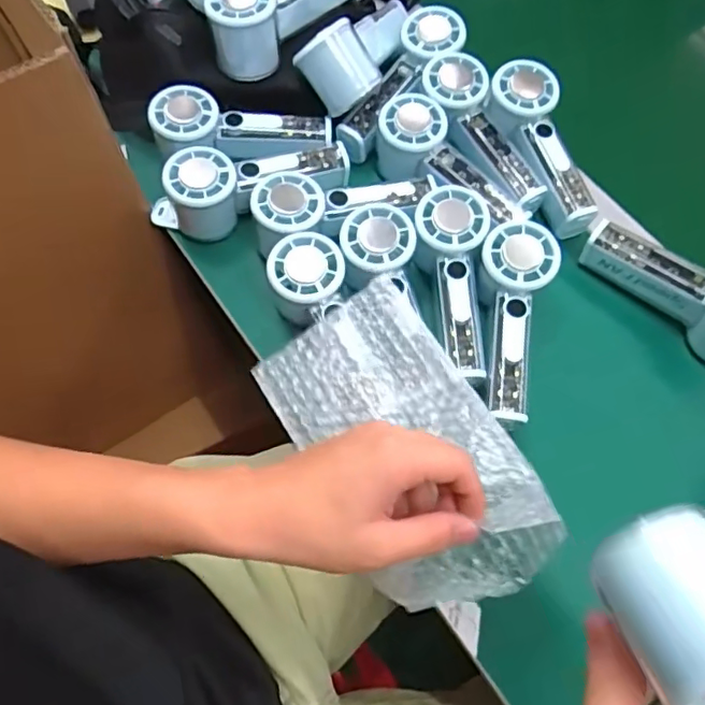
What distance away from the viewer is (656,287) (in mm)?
476

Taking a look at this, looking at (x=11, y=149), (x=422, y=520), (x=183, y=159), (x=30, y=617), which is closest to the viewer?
(x=30, y=617)

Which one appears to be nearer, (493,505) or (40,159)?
(493,505)

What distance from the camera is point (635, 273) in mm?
479

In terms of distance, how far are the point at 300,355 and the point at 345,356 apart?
0.033m

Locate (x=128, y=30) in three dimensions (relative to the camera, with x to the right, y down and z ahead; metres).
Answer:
(-0.197, -0.284, 0.534)

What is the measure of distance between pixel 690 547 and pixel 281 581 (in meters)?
0.327

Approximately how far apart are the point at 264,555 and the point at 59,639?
99mm

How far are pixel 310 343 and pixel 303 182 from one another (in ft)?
0.449

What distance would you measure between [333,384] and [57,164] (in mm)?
254

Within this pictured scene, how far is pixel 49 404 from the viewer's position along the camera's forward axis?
1.927ft

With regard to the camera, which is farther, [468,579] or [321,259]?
[321,259]

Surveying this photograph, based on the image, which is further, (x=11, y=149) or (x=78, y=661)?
(x=11, y=149)

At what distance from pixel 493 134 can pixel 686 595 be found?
1.351 feet

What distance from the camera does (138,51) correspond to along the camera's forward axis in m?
0.562

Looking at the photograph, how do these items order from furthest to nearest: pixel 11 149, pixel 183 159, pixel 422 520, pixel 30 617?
pixel 183 159, pixel 11 149, pixel 422 520, pixel 30 617

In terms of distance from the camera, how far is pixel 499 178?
51.4 cm

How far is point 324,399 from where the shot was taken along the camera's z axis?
1.402 ft

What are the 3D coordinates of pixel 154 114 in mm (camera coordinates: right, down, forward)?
(-167, -201, 511)

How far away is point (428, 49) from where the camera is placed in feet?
1.769

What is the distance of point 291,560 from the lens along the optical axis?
0.315m

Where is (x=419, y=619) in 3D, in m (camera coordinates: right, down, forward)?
(0.111, 0.440, 1.000)

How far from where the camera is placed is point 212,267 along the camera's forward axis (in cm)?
52.7
